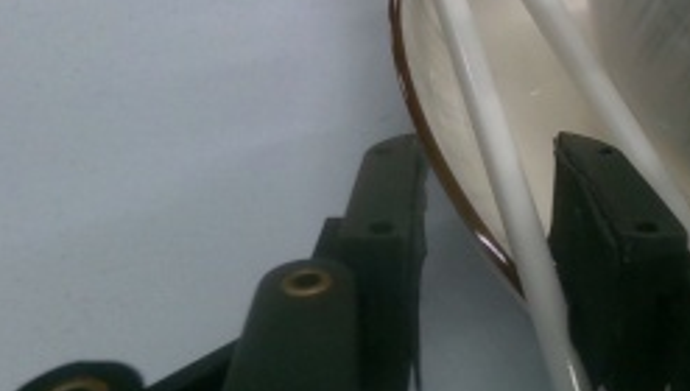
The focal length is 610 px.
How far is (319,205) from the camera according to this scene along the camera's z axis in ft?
0.430

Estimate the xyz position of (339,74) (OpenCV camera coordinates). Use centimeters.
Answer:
(-0.1, -3.0, 15.0)

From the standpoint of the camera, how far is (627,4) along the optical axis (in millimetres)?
97

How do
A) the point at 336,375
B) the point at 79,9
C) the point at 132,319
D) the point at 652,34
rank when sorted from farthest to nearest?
the point at 79,9
the point at 132,319
the point at 652,34
the point at 336,375

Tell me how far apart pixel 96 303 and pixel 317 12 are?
88 mm

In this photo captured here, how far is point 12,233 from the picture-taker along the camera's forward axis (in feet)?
0.393

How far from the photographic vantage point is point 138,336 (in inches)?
4.47

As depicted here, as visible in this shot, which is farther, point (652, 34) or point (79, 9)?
point (79, 9)

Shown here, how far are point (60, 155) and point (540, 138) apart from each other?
10.3 centimetres

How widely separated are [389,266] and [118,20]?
10.8cm

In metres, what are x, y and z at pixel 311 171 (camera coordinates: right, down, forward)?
(-0.007, -0.005, 0.135)

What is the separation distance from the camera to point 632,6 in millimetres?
95

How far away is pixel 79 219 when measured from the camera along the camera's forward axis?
0.123 meters

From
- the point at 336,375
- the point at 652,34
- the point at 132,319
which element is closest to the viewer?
the point at 336,375

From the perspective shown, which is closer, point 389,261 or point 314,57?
point 389,261

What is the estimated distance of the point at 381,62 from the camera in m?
0.154

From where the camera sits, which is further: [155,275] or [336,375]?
[155,275]

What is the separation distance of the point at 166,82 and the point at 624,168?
10.2 centimetres

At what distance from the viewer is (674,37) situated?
0.087m

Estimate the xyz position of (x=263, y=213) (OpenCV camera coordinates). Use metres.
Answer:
(-0.016, 0.003, 0.128)

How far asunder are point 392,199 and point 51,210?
2.92 inches

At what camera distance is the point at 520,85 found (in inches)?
5.84

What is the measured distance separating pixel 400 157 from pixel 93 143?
72 mm
